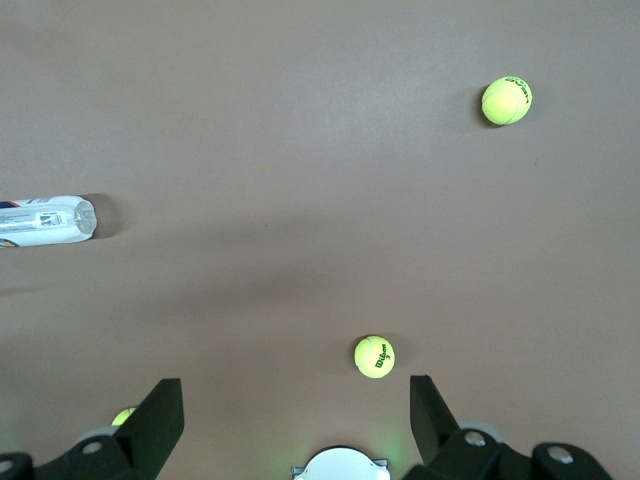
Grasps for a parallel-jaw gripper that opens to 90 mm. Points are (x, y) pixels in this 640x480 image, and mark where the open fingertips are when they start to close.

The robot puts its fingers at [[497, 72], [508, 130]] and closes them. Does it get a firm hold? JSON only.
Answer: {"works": true}

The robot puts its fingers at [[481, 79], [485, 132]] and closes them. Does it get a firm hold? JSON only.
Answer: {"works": false, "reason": "slips"}

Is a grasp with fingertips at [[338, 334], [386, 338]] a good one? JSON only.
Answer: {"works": false, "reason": "slips"}

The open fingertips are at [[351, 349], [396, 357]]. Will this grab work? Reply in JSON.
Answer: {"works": true}

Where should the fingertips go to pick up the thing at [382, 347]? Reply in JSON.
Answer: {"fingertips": [[349, 359], [398, 349]]}

